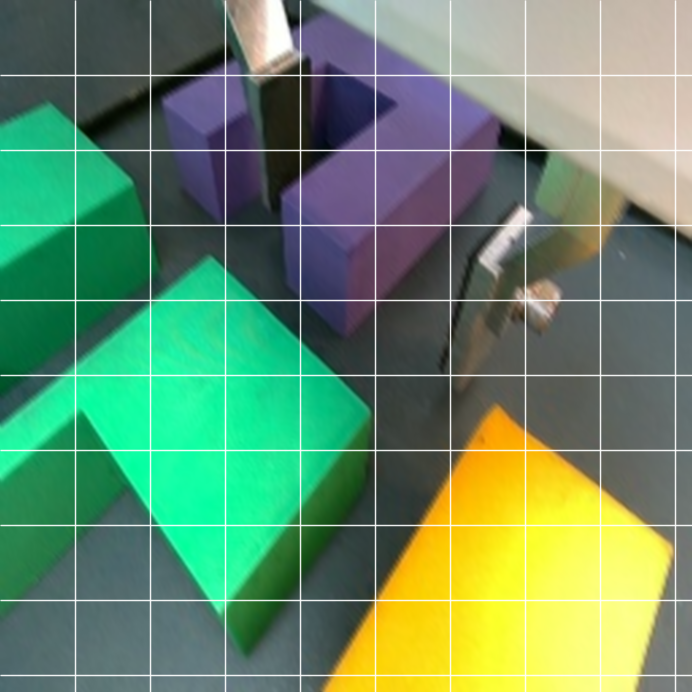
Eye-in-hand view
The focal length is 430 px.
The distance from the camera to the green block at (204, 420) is 9.5cm.
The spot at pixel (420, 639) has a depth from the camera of 6.8cm.
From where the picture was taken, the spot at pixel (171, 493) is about 8.7cm away.
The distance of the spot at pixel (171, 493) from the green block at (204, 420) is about 1.4cm.
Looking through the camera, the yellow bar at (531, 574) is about 7.3cm away.
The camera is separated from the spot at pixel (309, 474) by 9.0cm.
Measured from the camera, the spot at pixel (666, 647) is 10.2cm away.
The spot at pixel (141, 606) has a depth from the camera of 10.4cm.
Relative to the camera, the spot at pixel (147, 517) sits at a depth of 11.5cm.
